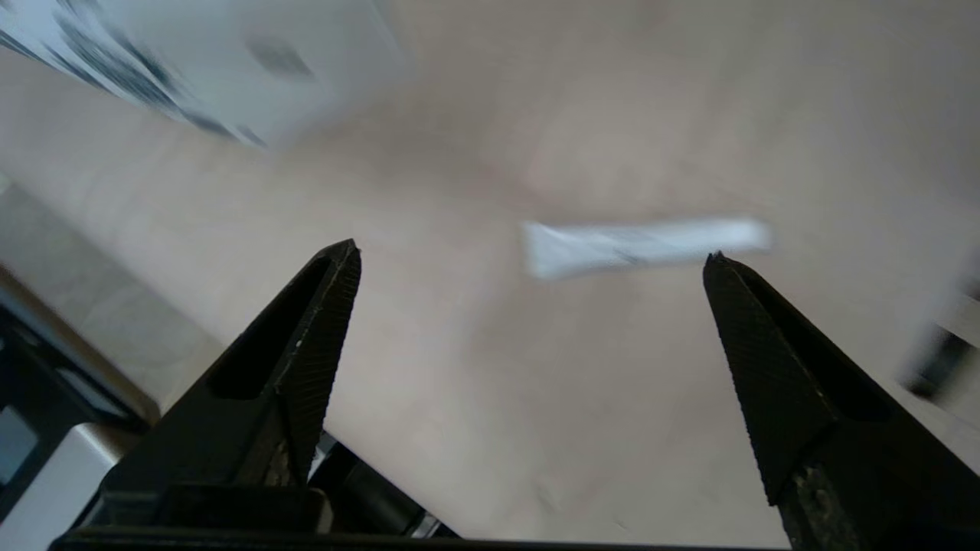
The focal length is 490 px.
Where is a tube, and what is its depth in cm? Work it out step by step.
Location: (643, 242)
Opposite edges: (525, 251), (769, 245)
Apparent size = √((769 - 525)² + (251 - 245)²) = 244 px
Real size ≈ 7.8 cm
Distance from the camera = focal length · real size / apparent size = 490 · 7.8 / 244 = 15.7 cm
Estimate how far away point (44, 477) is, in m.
0.408
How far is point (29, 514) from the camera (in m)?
0.405
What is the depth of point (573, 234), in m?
0.165
